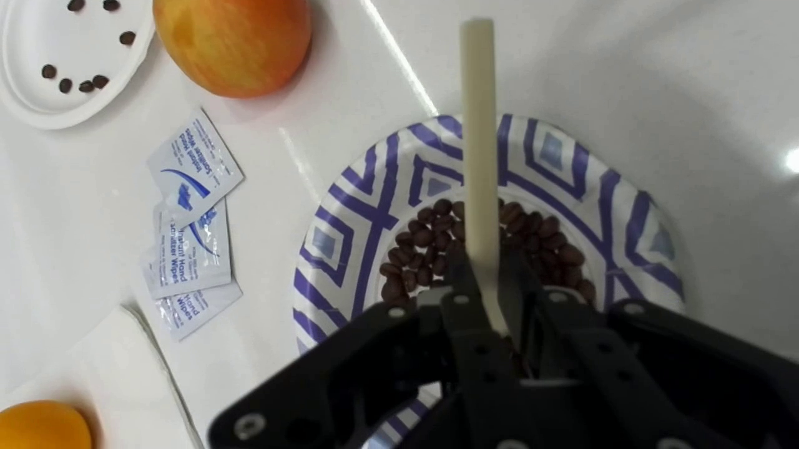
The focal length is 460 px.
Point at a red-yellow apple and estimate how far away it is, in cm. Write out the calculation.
Location: (237, 41)
Endpoints: (166, 48), (306, 48)
Span in the image = 306 - 166 = 140 px
Physical span ≈ 6.6 cm
Depth = focal length · physical span / span in the image = 460 · 6.6 / 140 = 21.7 cm
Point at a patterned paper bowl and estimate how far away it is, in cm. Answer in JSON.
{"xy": [406, 173], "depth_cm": 21.1}
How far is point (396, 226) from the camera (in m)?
0.222
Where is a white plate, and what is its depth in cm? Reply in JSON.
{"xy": [62, 38], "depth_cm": 32.8}
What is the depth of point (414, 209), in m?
0.220
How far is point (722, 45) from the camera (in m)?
0.191
